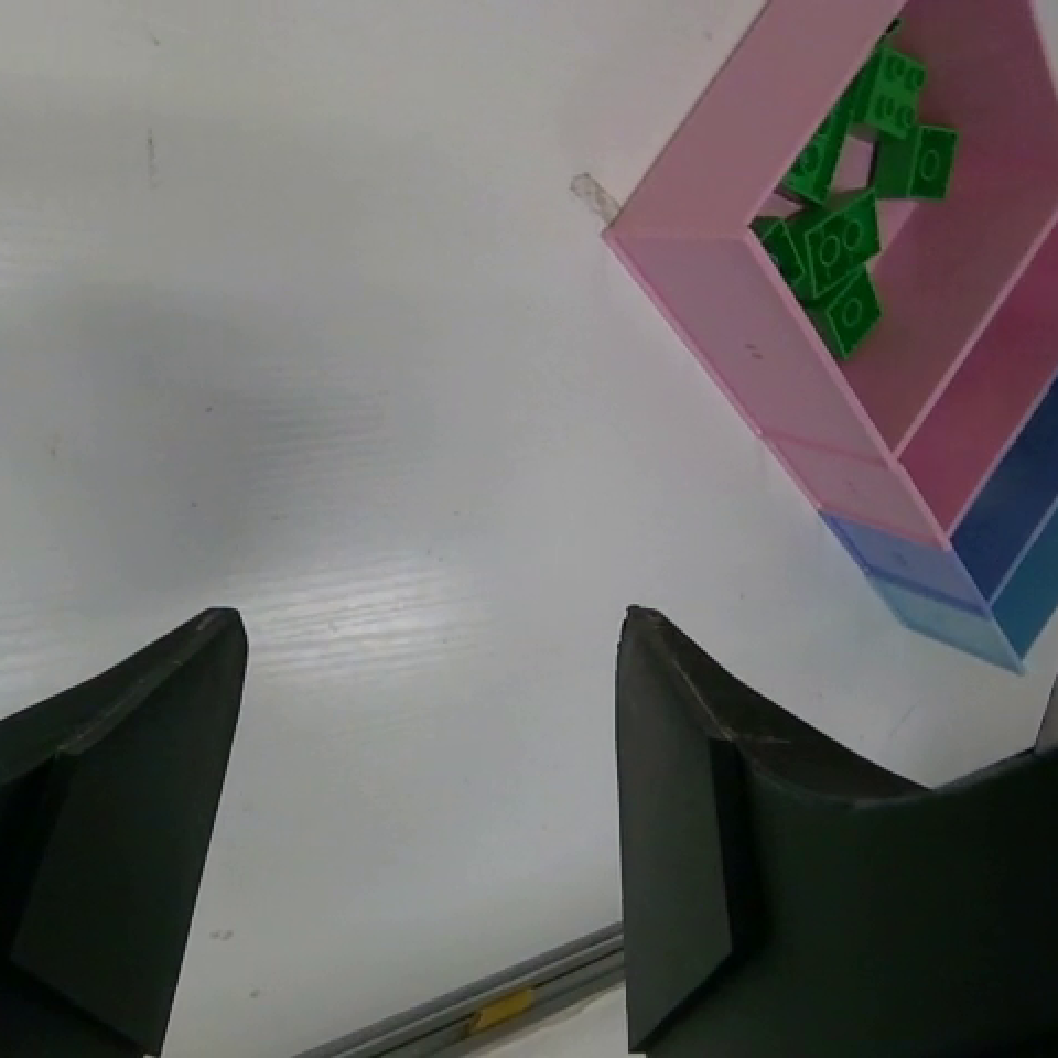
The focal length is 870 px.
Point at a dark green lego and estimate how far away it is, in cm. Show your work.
Pixel: (911, 166)
Endpoints: (912, 196), (916, 128)
Apparent span = sqrt((916 - 912)^2 + (196 - 128)^2) = 68 px
Real span ≈ 3.1 cm
Distance from the camera = focal length * real span / apparent span = 870 * 3.1 / 68 = 39.7 cm
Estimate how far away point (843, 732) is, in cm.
56.7
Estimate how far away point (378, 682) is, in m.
0.36
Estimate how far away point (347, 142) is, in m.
0.29
